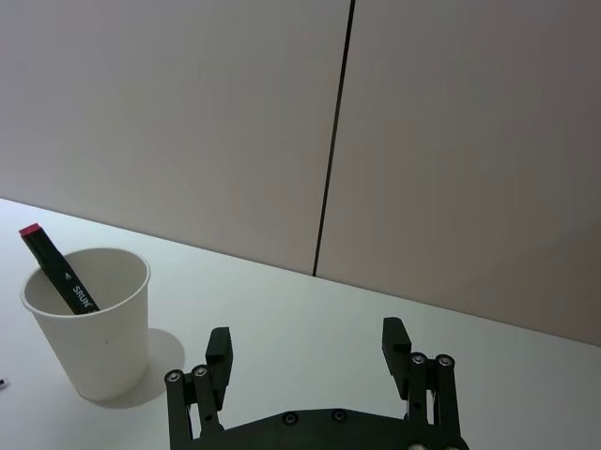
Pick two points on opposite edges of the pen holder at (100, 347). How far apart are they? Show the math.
Real span: about 12.7 cm
Edges: (67, 254), (141, 376)
Span in the image = sqrt((141 - 67)^2 + (376 - 254)^2) = 143 px
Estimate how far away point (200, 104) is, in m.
0.433
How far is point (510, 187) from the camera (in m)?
0.372
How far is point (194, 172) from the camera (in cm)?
48.1
